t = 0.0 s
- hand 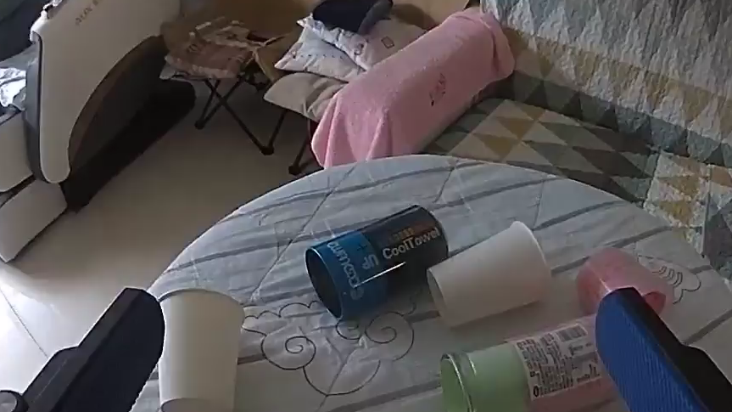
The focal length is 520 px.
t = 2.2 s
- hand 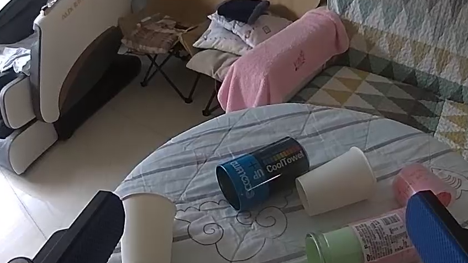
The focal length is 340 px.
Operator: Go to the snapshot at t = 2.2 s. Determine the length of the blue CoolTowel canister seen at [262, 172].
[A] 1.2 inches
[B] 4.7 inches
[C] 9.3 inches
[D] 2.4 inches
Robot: [B] 4.7 inches
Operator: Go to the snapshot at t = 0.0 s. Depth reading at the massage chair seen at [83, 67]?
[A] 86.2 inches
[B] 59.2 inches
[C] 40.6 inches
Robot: [B] 59.2 inches
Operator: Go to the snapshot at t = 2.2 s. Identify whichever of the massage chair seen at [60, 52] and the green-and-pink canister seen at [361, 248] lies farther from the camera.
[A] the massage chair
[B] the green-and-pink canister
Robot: [A] the massage chair
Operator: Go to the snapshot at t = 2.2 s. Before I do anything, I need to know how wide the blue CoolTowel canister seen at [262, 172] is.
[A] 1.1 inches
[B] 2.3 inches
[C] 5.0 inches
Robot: [B] 2.3 inches
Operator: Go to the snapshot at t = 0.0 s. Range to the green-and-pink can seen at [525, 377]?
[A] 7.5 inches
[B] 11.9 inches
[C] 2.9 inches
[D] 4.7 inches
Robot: [B] 11.9 inches
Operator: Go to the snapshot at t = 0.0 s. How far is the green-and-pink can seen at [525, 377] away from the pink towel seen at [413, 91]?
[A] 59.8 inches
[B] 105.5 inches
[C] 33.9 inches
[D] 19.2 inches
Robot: [C] 33.9 inches
